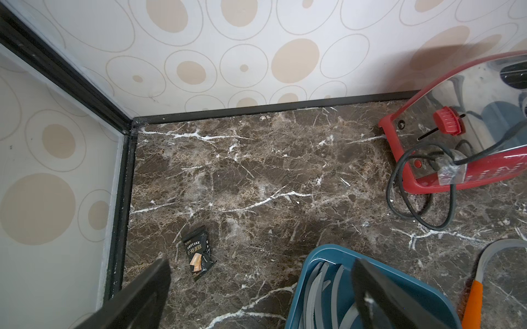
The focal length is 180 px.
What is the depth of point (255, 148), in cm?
43.9
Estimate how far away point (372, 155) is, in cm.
43.8
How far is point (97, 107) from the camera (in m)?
0.392
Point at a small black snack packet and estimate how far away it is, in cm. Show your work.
Location: (195, 241)
Edge pixels: (188, 256), (210, 250)
Apparent size = √((210 − 188)² + (256 − 250)²) = 23 px
Actual size ≈ 4.1 cm
Depth = focal length × actual size / apparent size = 180 × 4.1 / 23 = 32.1 cm
